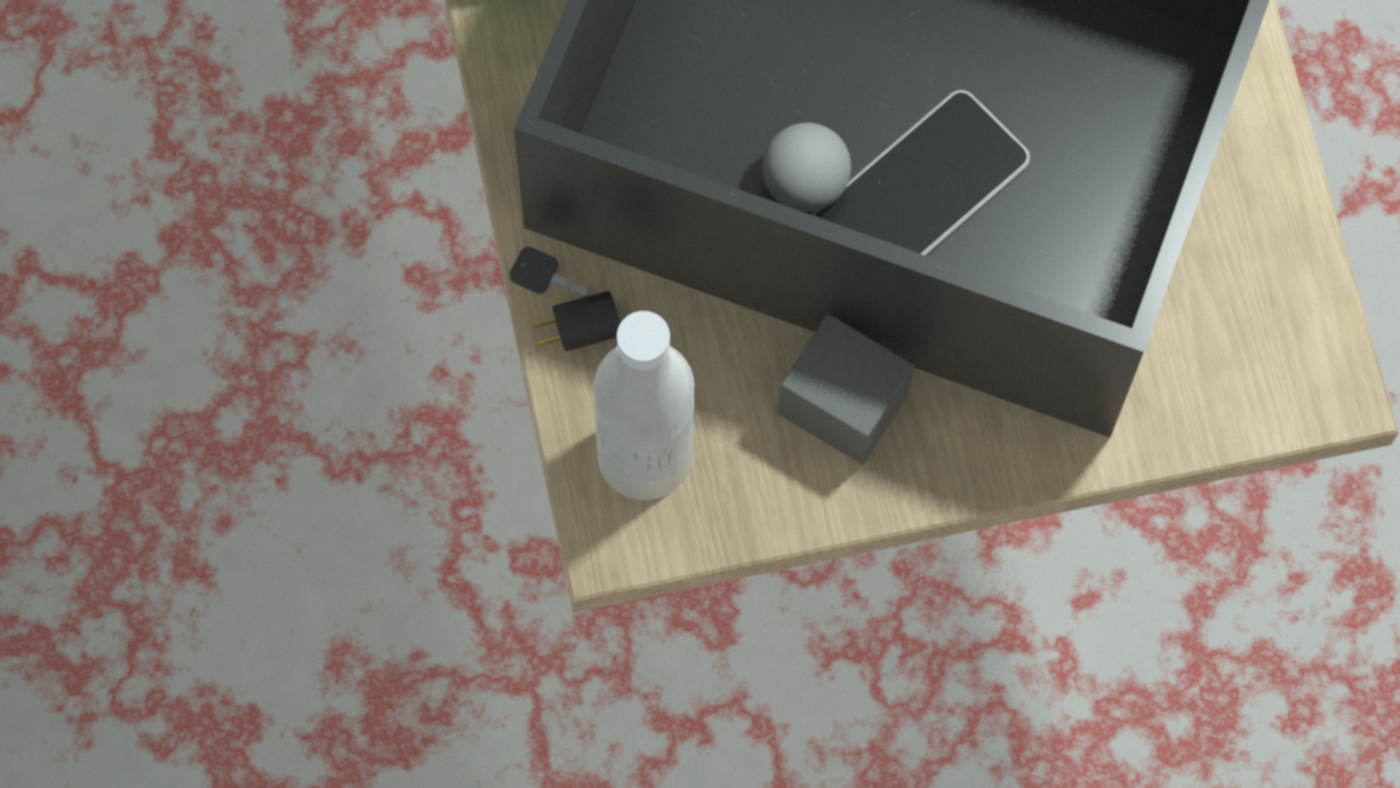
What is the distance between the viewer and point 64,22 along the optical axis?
3.378 meters

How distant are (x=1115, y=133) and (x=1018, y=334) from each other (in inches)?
9.15

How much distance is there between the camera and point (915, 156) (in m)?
2.377

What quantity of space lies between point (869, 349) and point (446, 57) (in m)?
1.173

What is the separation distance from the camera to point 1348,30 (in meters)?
3.388

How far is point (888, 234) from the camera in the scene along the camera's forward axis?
7.743 feet

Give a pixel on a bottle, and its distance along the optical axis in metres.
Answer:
[644, 411], 2.166 metres

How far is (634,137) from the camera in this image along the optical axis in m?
2.388

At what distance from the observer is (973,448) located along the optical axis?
232.8 centimetres

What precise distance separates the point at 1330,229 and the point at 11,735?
52.74 inches

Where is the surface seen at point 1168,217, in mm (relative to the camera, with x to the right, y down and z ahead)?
(303, -114, 2374)

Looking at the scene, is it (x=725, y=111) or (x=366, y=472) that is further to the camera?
(x=366, y=472)

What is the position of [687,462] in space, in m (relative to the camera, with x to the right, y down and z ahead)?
(-0.008, 0.043, 2.293)

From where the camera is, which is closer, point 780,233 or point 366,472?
point 780,233

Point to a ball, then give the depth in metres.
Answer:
(806, 167), 2.324 metres

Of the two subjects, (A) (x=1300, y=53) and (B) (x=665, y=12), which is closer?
(B) (x=665, y=12)

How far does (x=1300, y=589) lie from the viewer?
3.222 meters

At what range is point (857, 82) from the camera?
2.401m

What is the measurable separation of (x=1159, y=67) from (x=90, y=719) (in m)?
1.233
